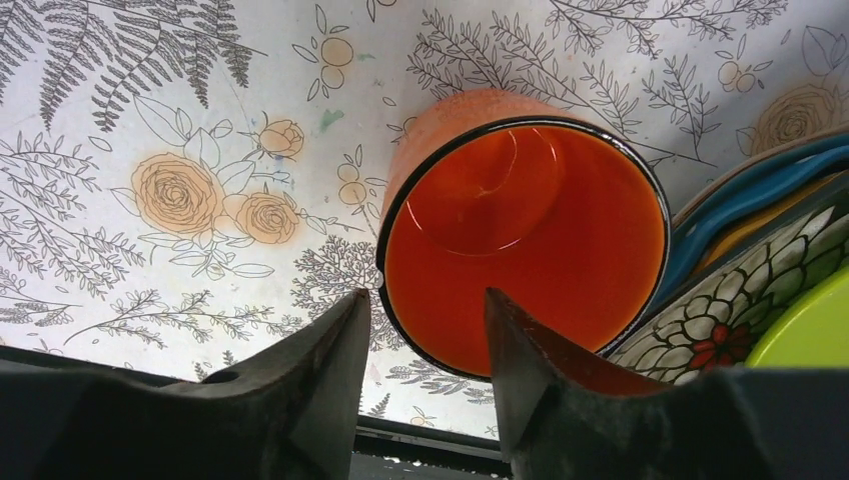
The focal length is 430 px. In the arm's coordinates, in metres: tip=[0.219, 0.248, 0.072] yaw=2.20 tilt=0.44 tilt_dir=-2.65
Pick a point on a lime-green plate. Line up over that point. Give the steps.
Lime-green plate: pixel (806, 340)
Going straight down, the gripper lands at: (426, 295)
Error right in the picture: about 0.145 m
Error up in the picture: about -0.025 m
Picture right, in the arm's axes = (cos(yaw), sin(yaw)) = (cos(2.20), sin(2.20)) = (-0.589, 0.808)
Picture up, in the arm's axes = (-sin(yaw), cos(yaw)) = (-0.808, -0.589)
Move = error right * picture right + error up * picture up = 0.145 * (-0.589, 0.808) + (-0.025) * (-0.808, -0.589) = (-0.065, 0.132) m
Target = tip + move = (0.219, 0.248) + (-0.065, 0.132) = (0.154, 0.380) m
Distance to move = sqrt((-0.065)^2 + 0.132^2) = 0.147 m
Lined up before moving (within 0.02 m)? 0.147 >= 0.02, so no
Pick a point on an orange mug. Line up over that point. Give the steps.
Orange mug: pixel (526, 210)
Going straight down, the gripper lands at: (426, 295)
Error right in the picture: about 0.050 m
Error up in the picture: about 0.007 m
Picture right, in the arm's axes = (cos(yaw), sin(yaw)) = (cos(2.20), sin(2.20)) = (-0.589, 0.808)
Picture up, in the arm's axes = (-sin(yaw), cos(yaw)) = (-0.808, -0.589)
Move = error right * picture right + error up * picture up = 0.050 * (-0.589, 0.808) + 0.007 * (-0.808, -0.589) = (-0.035, 0.036) m
Target = tip + move = (0.219, 0.248) + (-0.035, 0.036) = (0.184, 0.284) m
Distance to move = sqrt((-0.035)^2 + 0.036^2) = 0.050 m
Lined up before moving (within 0.02 m)? 0.050 >= 0.02, so no
